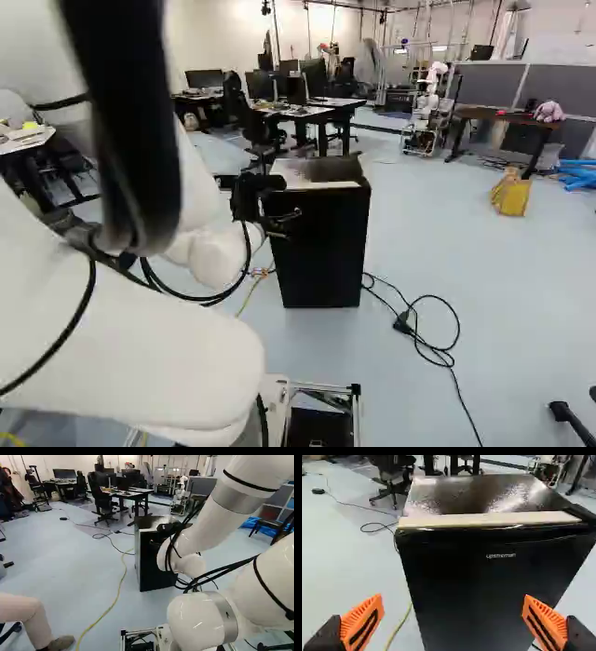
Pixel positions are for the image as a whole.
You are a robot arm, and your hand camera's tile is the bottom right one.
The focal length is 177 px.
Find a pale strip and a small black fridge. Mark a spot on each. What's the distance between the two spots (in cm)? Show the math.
Pale strip: pixel (490, 519), depth: about 41.4 cm
Small black fridge: pixel (486, 605), depth: about 54.6 cm
Difference across the image: about 23.6 cm
Depth difference = 54.6 - 41.4 = 13.2 cm
Distance = sqrt(difference across the image^2 + depth difference^2) = sqrt(23.6^2 + 13.2^2) = 27.0 cm
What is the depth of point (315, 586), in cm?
130.2
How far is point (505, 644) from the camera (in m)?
0.74
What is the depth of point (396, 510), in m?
2.27
